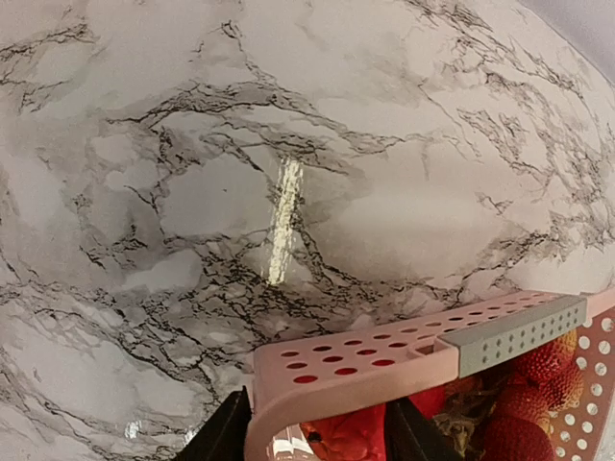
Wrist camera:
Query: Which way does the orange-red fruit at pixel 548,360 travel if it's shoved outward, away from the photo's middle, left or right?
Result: Right
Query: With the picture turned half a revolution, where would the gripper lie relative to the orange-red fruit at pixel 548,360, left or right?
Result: Right
